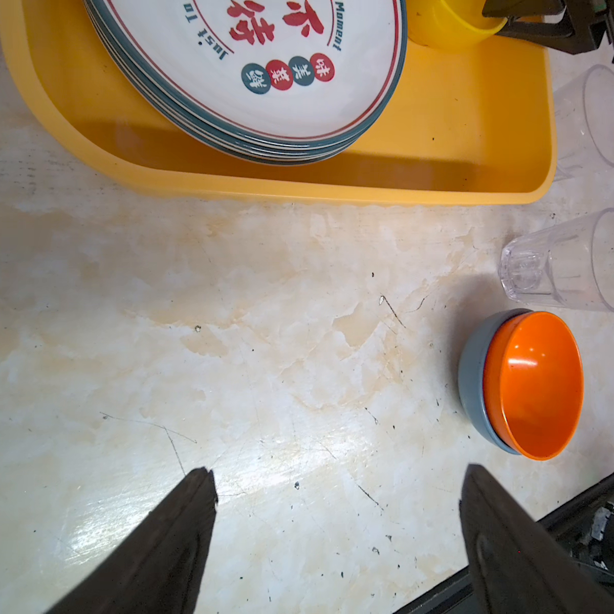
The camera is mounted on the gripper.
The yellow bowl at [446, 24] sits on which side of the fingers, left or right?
right
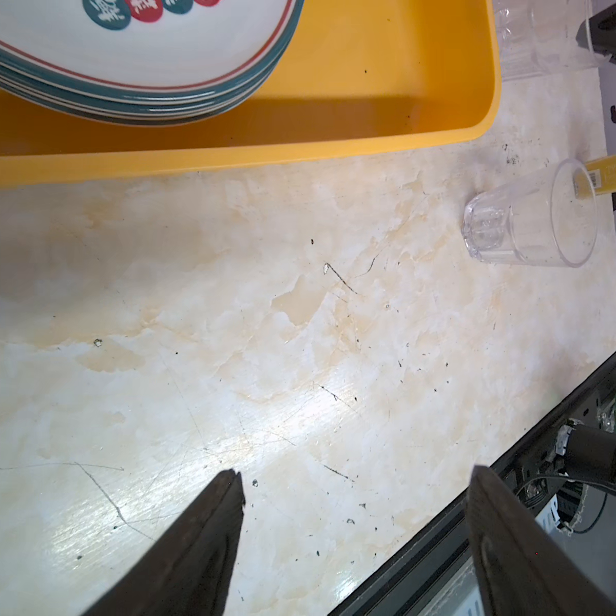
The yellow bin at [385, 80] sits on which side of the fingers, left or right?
right
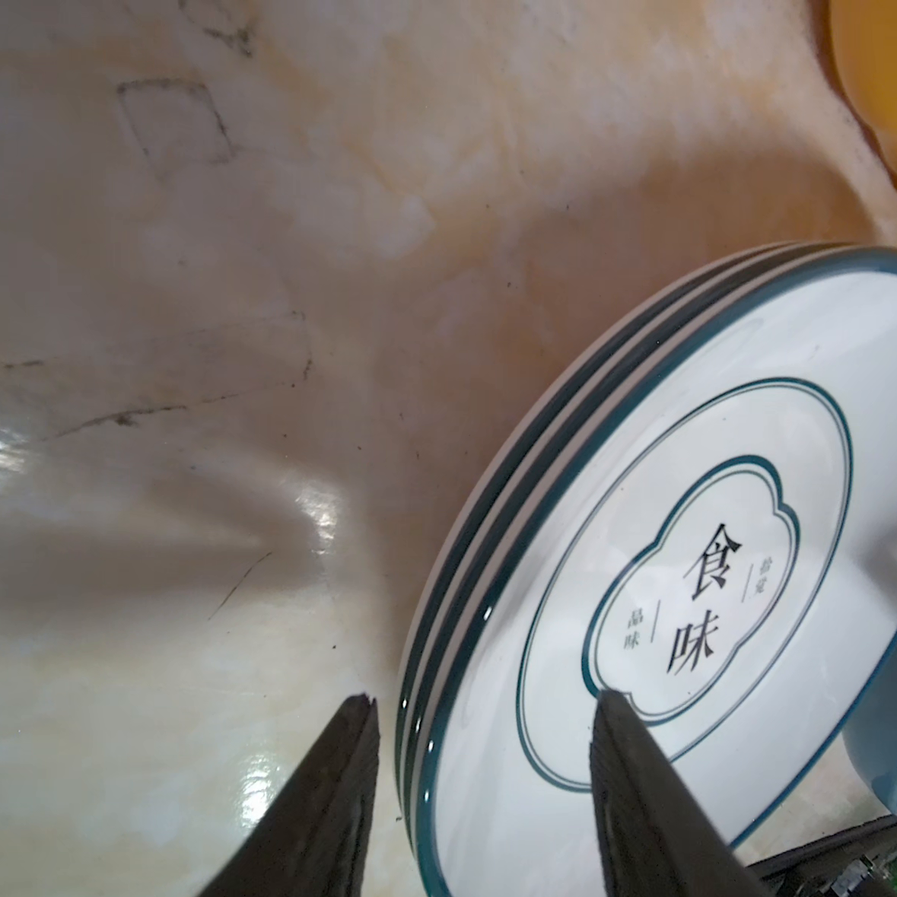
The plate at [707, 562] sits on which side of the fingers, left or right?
right
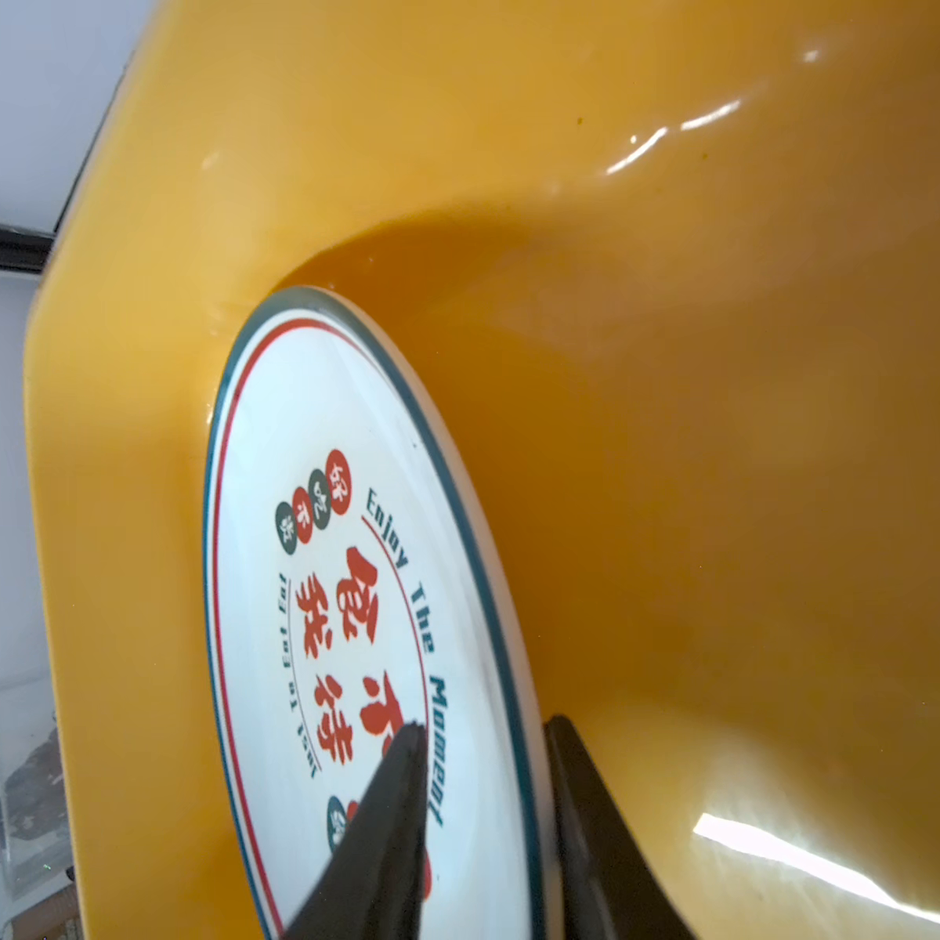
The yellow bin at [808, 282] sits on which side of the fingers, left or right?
right
